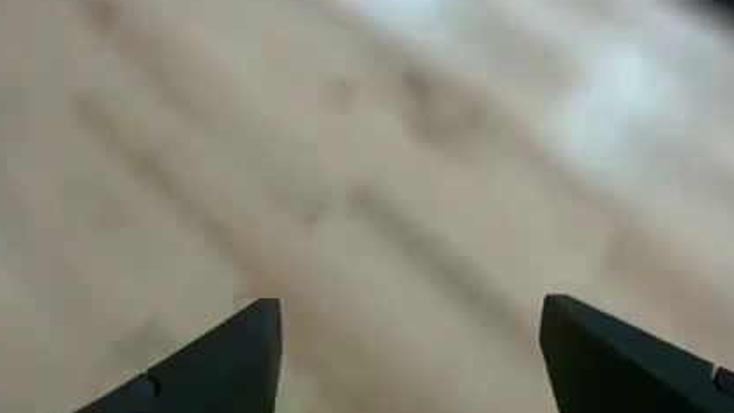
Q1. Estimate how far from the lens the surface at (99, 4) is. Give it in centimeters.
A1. The camera is 37.7 cm from the surface at (99, 4).

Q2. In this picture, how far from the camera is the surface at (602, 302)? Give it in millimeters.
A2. Roughly 328 mm.

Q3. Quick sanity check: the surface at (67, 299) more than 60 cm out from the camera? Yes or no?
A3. no

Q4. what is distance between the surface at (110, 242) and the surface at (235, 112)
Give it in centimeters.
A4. approx 10.8 cm

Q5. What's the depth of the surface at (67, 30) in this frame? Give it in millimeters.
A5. Close to 367 mm.

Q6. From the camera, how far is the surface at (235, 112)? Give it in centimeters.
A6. The camera is 35.9 cm from the surface at (235, 112).

